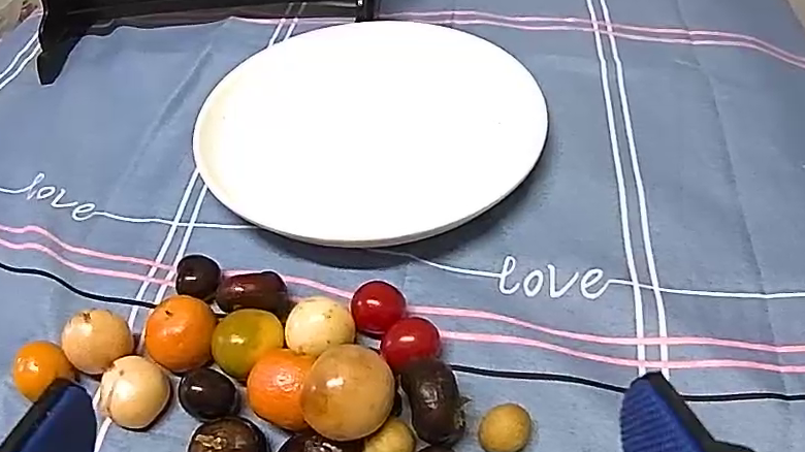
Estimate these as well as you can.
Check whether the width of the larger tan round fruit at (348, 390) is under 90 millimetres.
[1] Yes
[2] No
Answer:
[1] Yes
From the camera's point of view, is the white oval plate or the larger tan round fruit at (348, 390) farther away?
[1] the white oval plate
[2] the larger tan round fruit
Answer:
[1] the white oval plate
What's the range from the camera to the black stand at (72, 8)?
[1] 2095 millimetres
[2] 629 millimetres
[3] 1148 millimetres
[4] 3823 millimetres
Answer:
[2] 629 millimetres
